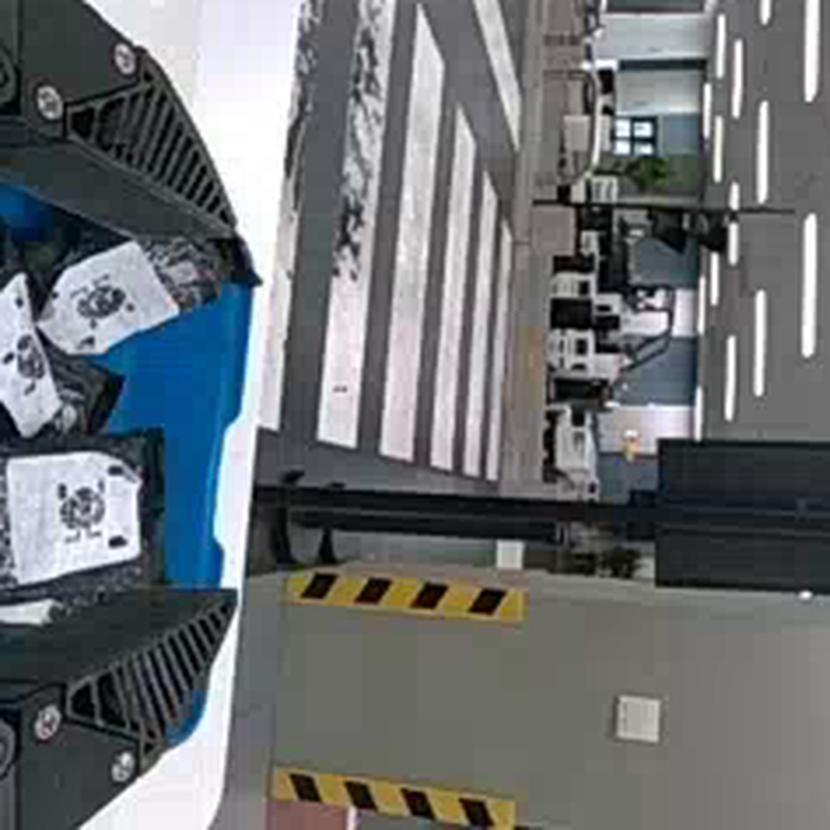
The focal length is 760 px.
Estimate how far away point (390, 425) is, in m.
3.621
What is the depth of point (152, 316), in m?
0.425
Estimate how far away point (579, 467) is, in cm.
829.4
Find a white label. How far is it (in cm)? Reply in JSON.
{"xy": [71, 488], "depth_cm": 36.7}
